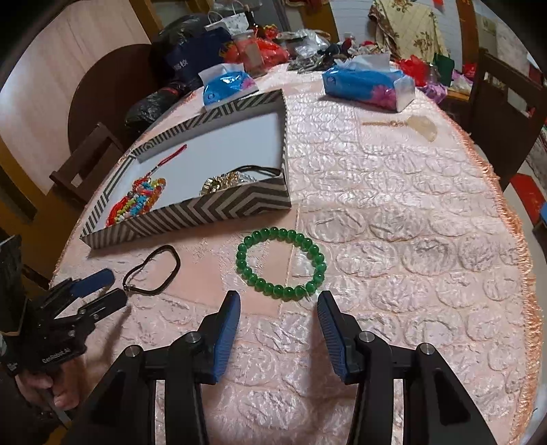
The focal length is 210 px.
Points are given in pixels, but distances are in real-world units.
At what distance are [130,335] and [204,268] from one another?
10.9cm

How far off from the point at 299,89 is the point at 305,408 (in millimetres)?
498

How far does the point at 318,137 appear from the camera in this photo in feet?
0.78

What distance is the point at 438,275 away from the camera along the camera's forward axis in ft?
0.37

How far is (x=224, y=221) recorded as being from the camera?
197 millimetres

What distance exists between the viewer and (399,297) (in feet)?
0.39

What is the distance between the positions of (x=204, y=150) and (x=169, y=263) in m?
0.20

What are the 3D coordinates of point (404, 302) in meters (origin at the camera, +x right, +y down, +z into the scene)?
(0.084, 0.041, 0.114)

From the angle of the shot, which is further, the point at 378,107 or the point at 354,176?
the point at 378,107

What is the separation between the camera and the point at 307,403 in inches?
3.86

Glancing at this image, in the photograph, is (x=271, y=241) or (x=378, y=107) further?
(x=378, y=107)

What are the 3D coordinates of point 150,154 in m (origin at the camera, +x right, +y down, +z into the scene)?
(-0.268, -0.184, 0.369)

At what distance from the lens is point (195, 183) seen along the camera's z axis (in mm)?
251

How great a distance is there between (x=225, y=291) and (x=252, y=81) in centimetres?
49.8

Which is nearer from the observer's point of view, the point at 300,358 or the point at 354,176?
the point at 300,358

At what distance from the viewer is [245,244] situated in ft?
0.57

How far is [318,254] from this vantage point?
152mm

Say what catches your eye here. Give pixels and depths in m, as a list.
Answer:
- counter (393,240): 0.140 m
